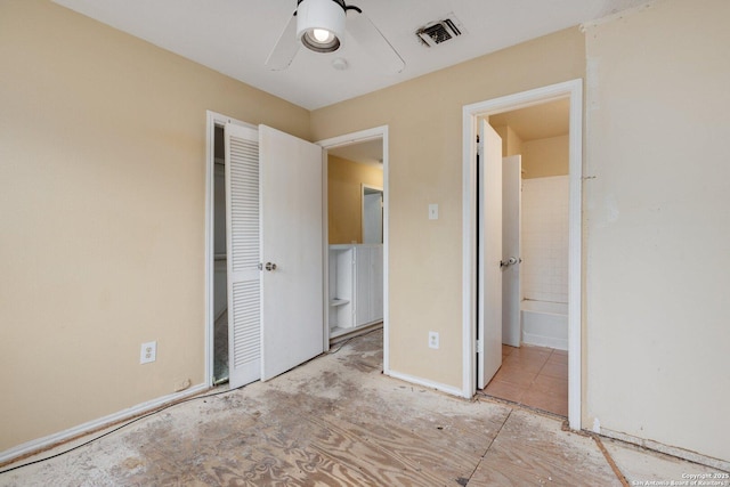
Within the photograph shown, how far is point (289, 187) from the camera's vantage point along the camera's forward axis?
2.65m

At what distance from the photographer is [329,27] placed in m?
1.24

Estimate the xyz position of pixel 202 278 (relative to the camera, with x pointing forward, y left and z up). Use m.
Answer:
(2.29, 1.17, -0.25)

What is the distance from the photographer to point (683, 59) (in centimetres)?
158

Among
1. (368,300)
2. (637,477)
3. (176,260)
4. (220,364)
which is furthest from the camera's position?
(368,300)

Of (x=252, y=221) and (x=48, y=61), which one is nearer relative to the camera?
(x=48, y=61)

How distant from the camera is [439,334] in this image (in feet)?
7.72

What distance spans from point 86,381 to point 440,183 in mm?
2516

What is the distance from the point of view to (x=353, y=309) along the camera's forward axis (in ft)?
12.0

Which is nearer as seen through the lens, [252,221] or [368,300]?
[252,221]

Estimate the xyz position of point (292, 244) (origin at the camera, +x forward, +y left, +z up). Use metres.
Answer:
(2.68, 0.61, -0.01)

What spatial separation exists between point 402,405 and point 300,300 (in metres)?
1.18

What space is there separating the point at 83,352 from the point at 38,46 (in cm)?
164

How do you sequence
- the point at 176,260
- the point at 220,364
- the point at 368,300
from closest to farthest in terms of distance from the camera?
the point at 176,260, the point at 220,364, the point at 368,300

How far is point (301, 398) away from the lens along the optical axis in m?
2.22

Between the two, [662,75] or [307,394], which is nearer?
[662,75]

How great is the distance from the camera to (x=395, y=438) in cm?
177

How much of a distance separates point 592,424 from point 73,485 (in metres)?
2.61

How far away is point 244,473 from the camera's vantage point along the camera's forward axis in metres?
1.50

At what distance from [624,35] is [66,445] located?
3.69 m

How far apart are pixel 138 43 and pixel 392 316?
2532mm

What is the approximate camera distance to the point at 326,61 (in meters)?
2.21

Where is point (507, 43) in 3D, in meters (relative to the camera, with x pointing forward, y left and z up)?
(2.01, -0.90, 1.27)
